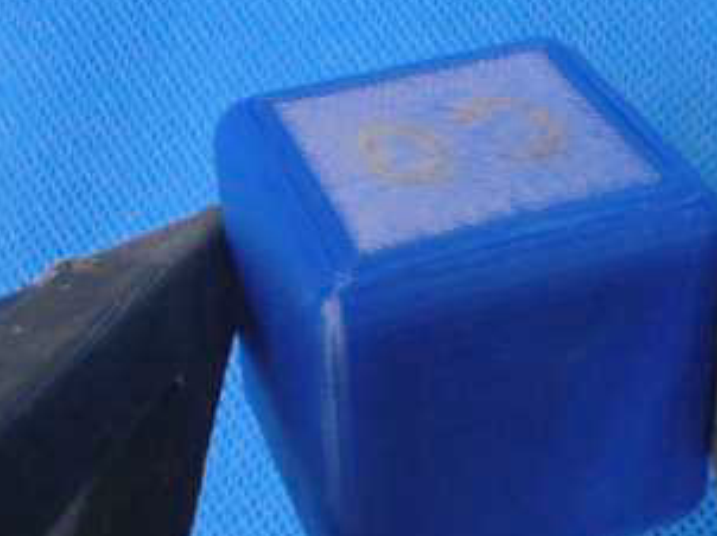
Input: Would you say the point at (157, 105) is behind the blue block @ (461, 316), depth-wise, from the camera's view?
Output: yes
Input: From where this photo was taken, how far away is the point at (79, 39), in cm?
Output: approx. 21.6 centimeters
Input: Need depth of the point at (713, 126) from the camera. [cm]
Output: approx. 20.8 centimeters
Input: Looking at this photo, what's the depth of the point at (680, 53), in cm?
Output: approx. 21.0 centimeters
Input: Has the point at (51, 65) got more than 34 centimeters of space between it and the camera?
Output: no
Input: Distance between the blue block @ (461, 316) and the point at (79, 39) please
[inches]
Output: approx. 4.1 inches
